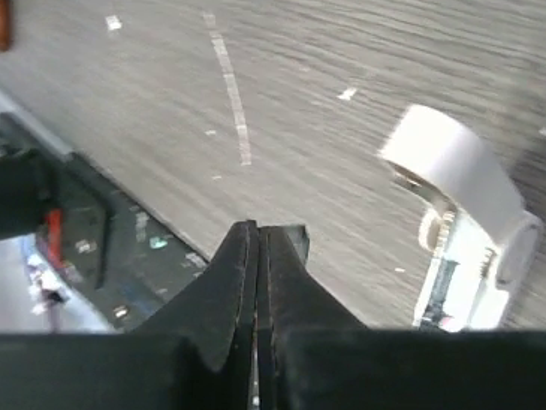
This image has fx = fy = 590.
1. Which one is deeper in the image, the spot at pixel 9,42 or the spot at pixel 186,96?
The spot at pixel 9,42, by depth.
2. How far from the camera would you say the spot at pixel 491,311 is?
I'd say 19.3 centimetres.
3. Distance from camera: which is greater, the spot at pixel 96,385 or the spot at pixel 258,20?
The spot at pixel 258,20 is further away.
